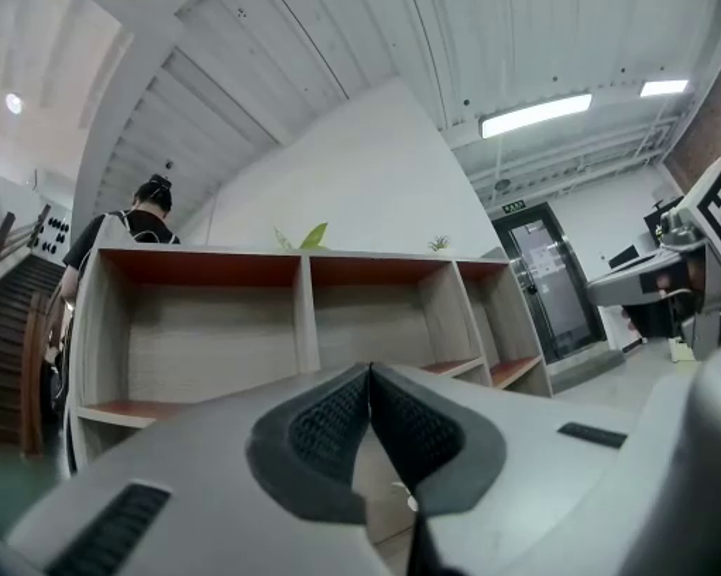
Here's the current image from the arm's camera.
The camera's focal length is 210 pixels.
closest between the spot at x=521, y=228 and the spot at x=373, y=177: the spot at x=373, y=177
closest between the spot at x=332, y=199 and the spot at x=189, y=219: the spot at x=332, y=199
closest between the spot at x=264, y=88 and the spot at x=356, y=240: the spot at x=356, y=240
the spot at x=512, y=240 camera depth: 112.6 inches
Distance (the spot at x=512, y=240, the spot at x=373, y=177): 118.4 inches
